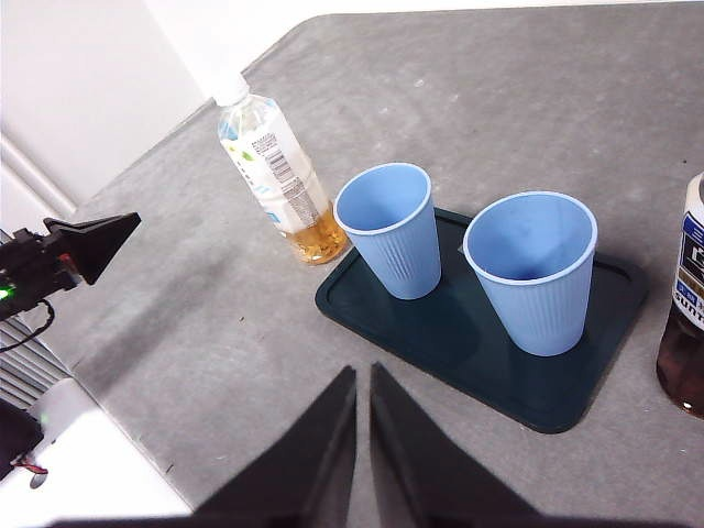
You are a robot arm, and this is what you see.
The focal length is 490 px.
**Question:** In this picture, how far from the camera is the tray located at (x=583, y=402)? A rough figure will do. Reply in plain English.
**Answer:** The distance from the camera to the tray located at (x=583, y=402) is 35 centimeters.

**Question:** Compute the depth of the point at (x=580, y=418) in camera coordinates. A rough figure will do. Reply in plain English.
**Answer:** The point at (x=580, y=418) sits 35 centimeters from the camera.

